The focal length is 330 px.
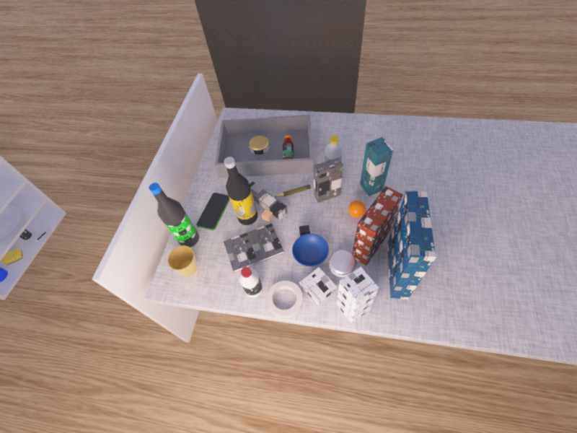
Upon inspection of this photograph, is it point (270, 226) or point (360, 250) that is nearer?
point (360, 250)

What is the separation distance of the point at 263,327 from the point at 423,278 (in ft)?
2.792

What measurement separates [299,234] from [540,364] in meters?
1.218

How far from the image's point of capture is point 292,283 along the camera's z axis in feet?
3.398

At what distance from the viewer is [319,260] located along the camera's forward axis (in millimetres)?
1086

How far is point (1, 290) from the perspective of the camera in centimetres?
180.0

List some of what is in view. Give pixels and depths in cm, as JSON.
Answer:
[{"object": "box", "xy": [376, 224], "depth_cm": 90.8}, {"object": "bowl", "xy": [310, 250], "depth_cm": 111.7}]

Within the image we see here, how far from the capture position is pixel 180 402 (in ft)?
4.735

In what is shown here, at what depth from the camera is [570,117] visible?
7.169 feet

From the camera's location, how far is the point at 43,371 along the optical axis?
1.562m

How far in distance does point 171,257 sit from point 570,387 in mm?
1678

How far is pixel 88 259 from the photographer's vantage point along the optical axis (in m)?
1.883

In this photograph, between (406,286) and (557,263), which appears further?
(557,263)

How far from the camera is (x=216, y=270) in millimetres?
1107

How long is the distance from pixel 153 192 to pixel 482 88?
98.52 inches

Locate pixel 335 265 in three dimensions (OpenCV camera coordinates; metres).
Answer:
(0.150, 0.157, 1.044)

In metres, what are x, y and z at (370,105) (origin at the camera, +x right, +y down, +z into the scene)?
(0.603, -0.820, 2.416)
